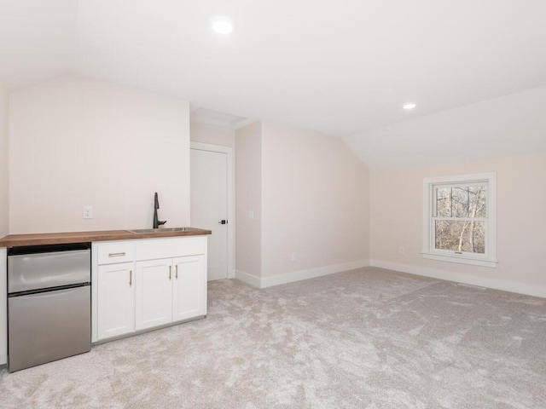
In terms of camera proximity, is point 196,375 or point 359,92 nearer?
point 196,375

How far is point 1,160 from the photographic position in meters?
2.30

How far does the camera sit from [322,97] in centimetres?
336

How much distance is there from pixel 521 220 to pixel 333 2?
401 centimetres

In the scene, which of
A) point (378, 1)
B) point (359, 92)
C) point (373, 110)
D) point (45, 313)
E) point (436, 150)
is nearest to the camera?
point (378, 1)

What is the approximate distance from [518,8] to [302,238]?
3.49 m

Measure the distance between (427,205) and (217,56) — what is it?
4151mm

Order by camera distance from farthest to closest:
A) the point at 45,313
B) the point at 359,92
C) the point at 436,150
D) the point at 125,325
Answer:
the point at 436,150 > the point at 359,92 > the point at 125,325 > the point at 45,313

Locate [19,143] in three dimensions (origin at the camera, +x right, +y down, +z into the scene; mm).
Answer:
(-2181, -524, 2506)

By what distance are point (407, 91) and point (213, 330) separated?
315cm

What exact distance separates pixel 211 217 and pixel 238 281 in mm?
1072

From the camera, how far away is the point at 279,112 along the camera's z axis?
3.87m

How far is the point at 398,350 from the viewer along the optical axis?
2.36 metres

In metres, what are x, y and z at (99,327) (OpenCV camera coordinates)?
(-1.42, 1.01, 2.39)

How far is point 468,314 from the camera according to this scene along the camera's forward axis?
316 centimetres

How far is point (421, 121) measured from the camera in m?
4.13

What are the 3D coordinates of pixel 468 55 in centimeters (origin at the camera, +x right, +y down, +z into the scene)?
(161, -123, 240)

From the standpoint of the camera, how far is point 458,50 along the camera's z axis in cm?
233

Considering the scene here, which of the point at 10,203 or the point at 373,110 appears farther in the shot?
the point at 373,110

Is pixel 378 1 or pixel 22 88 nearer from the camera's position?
pixel 378 1

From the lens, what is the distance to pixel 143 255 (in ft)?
8.60

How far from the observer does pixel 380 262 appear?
5.59 m

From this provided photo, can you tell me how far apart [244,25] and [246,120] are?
89.5 inches
